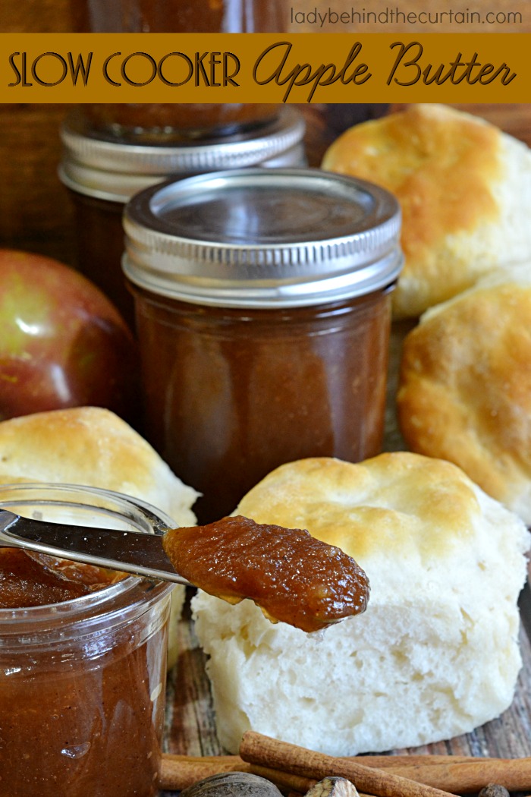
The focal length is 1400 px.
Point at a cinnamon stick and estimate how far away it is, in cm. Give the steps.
Pixel: (194, 769)
Endpoints: (158, 775), (248, 764)
Size in pixels = √((248 − 158)² + (775 − 764)²) = 91 px
Actual size ≈ 2.0 cm
Distance = focal length × actual size / size in pixels = 1400 × 2.0 / 91 = 30.8 cm
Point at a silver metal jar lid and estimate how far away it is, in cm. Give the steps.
Pixel: (263, 238)
Endpoints: (127, 240), (397, 236)
Size in pixels = √((397 − 127)² + (240 − 236)²) = 270 px
Actual size ≈ 7.1 cm
Distance = focal length × actual size / size in pixels = 1400 × 7.1 / 270 = 36.8 cm
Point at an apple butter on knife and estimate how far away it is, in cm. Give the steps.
Pixel: (271, 570)
Endpoints: (162, 540), (368, 599)
Size in pixels = √((368 − 162)² + (599 − 540)²) = 214 px
Actual size ≈ 4.3 cm
Distance = focal length × actual size / size in pixels = 1400 × 4.3 / 214 = 28.1 cm
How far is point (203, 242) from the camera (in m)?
0.360
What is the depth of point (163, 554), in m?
0.288
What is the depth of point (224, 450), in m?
0.377
